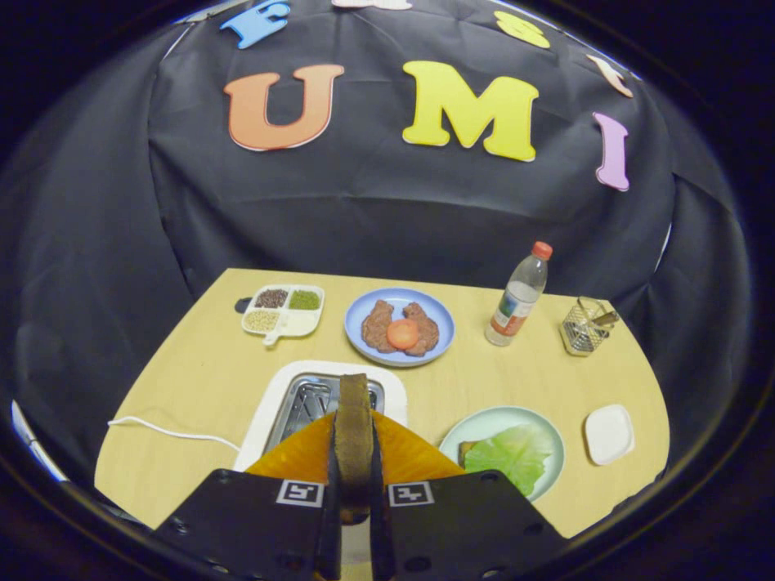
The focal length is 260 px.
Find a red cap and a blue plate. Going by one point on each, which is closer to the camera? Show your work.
Red cap: pixel (539, 250), depth ≈ 33.6 cm
Blue plate: pixel (398, 297), depth ≈ 55.6 cm
Comparison: 33.6 < 55.6
Closer: red cap
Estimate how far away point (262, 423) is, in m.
0.170
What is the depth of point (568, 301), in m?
0.593
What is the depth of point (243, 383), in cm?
37.3
